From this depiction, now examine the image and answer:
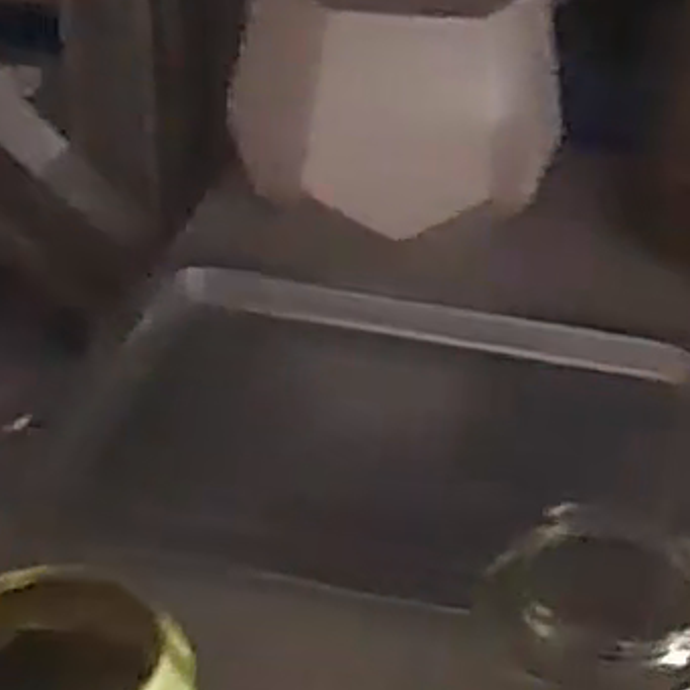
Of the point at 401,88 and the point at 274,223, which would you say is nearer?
the point at 401,88

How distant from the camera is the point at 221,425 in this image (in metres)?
0.630

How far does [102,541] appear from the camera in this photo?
23.36 inches

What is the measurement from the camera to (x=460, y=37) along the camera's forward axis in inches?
26.23

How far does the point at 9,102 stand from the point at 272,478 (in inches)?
8.43

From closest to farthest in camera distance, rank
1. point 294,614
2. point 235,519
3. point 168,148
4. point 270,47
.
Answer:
point 294,614 → point 235,519 → point 270,47 → point 168,148

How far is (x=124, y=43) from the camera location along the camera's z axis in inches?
35.59

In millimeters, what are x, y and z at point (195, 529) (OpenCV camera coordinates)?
(-71, 87, 612)

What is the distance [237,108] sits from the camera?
2.499 ft

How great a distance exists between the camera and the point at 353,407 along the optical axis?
64.6cm

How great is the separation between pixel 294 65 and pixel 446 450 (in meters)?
0.225

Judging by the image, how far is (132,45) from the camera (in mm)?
903

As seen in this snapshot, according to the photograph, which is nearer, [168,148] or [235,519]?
[235,519]

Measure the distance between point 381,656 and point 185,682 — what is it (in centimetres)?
12.1

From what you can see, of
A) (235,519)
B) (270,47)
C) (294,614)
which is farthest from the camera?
(270,47)

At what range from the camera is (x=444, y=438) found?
64.4 centimetres

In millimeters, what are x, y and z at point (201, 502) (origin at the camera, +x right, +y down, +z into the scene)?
(-68, 75, 618)

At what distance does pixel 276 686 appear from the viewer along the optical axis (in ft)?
1.739

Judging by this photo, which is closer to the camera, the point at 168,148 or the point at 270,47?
the point at 270,47

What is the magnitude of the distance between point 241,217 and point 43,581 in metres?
0.313

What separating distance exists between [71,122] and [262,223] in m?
0.252

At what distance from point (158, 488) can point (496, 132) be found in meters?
0.263

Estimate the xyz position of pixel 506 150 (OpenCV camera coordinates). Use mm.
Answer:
(91, -109, 713)
